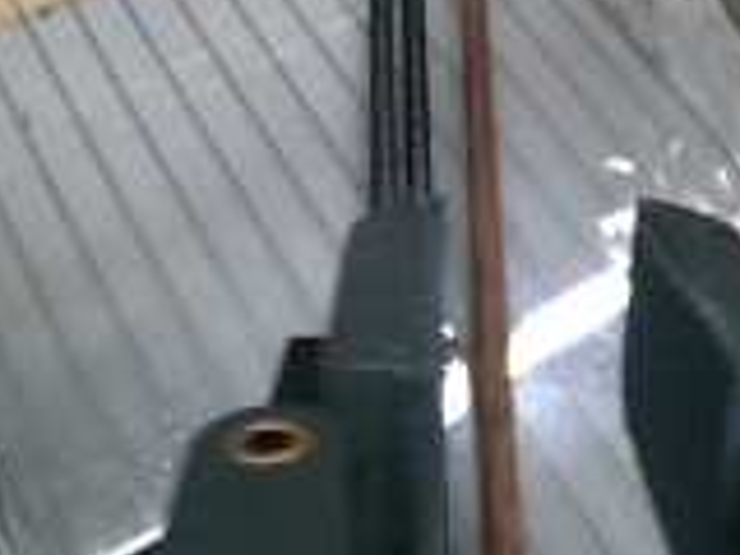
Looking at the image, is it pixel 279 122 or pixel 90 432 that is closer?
pixel 90 432

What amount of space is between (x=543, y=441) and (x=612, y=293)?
32mm

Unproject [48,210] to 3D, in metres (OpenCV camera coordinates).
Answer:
(-0.061, -0.013, 0.198)

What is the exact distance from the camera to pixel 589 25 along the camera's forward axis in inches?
8.36

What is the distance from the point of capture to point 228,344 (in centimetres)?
18.5

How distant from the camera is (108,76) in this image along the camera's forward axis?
0.21 meters

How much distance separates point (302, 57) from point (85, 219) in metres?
0.06

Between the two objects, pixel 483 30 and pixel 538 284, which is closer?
pixel 538 284

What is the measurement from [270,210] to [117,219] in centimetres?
2.9

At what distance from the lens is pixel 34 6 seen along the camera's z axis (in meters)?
0.22

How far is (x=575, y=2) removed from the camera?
0.21 metres

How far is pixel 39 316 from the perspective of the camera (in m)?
0.19

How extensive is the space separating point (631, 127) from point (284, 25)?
76 mm

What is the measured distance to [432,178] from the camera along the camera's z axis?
19.8cm

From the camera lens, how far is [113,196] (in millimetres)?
198

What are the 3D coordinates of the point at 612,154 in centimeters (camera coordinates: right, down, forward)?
(4.9, -2.5, 19.9)

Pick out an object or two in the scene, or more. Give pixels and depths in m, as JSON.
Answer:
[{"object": "brown chopstick", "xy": [492, 363], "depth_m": 0.180}]
